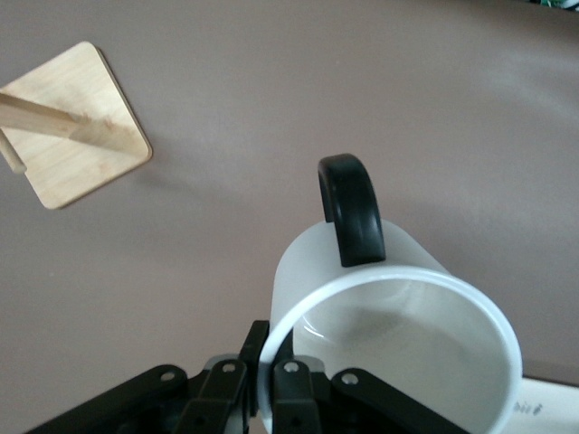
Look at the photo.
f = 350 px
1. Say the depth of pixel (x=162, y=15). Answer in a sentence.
Pixel (x=162, y=15) appears at a camera distance of 428 mm.
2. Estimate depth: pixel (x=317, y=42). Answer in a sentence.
From where the picture was taken, pixel (x=317, y=42) is about 425 mm away.
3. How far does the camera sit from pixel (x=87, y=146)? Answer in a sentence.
Pixel (x=87, y=146) has a depth from the camera of 439 mm.
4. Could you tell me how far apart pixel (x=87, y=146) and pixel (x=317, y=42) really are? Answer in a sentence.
A straight line from pixel (x=87, y=146) to pixel (x=317, y=42) would be 315 mm long.
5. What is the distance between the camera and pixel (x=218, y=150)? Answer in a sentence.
The distance between the lens and pixel (x=218, y=150) is 443 mm.
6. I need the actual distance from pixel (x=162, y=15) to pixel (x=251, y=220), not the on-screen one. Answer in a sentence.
Pixel (x=251, y=220) lies at a distance from pixel (x=162, y=15) of about 275 mm.
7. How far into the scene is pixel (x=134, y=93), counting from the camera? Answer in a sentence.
From the look of it, pixel (x=134, y=93) is 439 mm from the camera.
